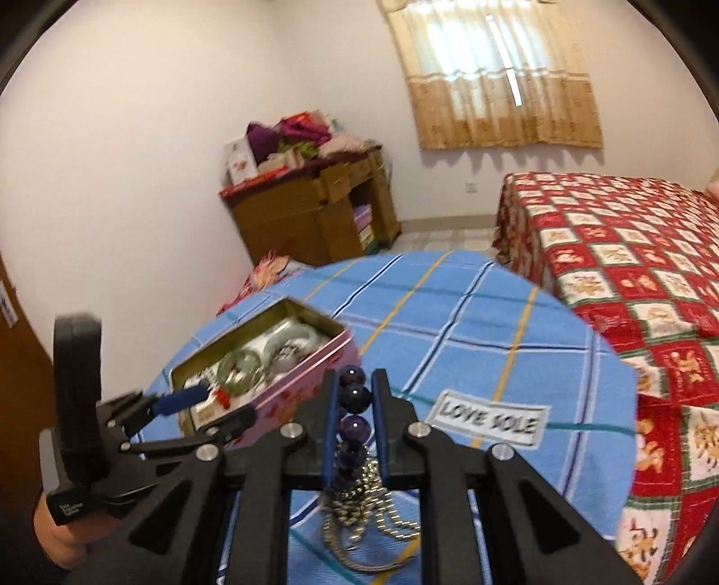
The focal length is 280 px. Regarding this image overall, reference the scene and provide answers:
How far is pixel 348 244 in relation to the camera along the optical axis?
4.878 ft

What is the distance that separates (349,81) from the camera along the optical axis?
1.677m

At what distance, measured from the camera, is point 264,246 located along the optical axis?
147.8 centimetres

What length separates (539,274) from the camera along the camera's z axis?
1.677 feet

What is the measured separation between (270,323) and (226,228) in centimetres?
125.3

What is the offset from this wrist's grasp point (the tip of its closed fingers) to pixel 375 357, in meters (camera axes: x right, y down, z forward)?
(0.025, 0.017, 0.164)

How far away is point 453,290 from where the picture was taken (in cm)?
33.9

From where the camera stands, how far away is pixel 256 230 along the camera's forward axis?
143.1 centimetres

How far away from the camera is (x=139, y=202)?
909 millimetres

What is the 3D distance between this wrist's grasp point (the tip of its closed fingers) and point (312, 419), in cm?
4.5

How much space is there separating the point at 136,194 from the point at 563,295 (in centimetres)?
148.9

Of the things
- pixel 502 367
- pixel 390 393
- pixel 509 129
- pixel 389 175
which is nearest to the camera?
pixel 390 393

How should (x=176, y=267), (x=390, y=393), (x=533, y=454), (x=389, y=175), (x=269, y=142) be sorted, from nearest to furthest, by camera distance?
(x=390, y=393) → (x=533, y=454) → (x=176, y=267) → (x=269, y=142) → (x=389, y=175)

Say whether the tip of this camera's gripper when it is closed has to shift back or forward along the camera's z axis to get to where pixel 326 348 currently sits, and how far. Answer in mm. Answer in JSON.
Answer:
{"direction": "forward", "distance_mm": 128}

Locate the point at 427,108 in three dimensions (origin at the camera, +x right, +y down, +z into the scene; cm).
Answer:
(56.4, -147.2, 159.9)

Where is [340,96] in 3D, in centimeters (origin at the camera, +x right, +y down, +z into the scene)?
(-8.5, -172.6, 178.7)

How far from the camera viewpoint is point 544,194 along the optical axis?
66.1 cm

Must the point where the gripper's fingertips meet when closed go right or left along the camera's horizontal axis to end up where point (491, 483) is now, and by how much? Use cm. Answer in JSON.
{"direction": "right", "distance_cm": 3.7}

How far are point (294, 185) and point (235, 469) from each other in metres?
1.301

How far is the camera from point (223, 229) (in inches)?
53.96

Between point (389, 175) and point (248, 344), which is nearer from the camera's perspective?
point (248, 344)

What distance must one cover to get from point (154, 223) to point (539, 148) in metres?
2.518

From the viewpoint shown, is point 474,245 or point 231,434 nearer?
point 231,434

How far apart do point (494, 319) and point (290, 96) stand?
2.365 m

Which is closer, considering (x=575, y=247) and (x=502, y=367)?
(x=502, y=367)

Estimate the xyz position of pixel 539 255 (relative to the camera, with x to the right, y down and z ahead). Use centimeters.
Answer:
(41.6, -11.3, 50.0)

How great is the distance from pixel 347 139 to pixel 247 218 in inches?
30.52
